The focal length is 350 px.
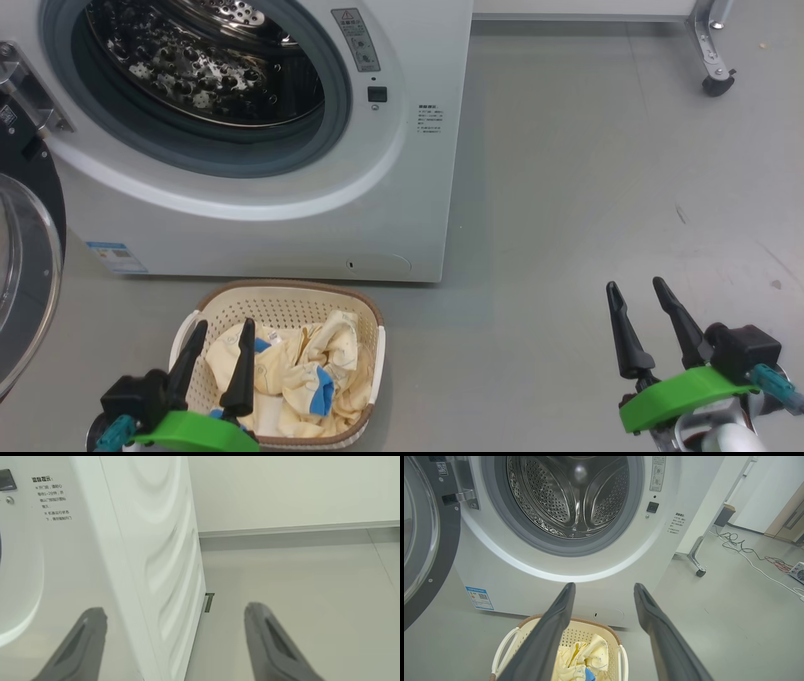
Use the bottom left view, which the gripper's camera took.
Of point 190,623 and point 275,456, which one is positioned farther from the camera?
point 275,456

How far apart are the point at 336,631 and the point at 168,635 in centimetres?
39.3

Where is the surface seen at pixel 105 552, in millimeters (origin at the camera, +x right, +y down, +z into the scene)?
(-101, -17, 371)

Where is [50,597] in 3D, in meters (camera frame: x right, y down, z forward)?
(-0.180, 0.036, 0.413)

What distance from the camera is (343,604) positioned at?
832mm

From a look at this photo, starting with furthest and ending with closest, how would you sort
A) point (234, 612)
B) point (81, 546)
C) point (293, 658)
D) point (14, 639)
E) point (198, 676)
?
1. point (234, 612)
2. point (198, 676)
3. point (14, 639)
4. point (81, 546)
5. point (293, 658)

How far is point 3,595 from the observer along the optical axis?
454mm

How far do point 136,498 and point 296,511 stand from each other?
65.8 centimetres

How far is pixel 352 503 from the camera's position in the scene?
0.969 metres

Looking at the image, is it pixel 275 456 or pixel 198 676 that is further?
pixel 275 456

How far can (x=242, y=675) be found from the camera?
2.271 feet

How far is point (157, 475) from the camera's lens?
0.519 metres

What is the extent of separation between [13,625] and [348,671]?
585mm

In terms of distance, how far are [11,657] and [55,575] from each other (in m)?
0.199

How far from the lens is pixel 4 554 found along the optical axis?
0.415 m

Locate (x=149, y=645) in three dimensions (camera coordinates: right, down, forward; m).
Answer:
(-0.070, 0.108, 0.487)

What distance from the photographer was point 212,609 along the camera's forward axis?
87.3 cm

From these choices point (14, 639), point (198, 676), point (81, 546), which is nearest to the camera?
point (81, 546)

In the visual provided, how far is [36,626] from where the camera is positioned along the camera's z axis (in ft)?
1.468

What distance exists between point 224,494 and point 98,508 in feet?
2.203

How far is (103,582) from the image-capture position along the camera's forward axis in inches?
15.23

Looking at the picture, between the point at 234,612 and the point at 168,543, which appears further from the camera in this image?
the point at 234,612

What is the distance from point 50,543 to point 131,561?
10.2 centimetres
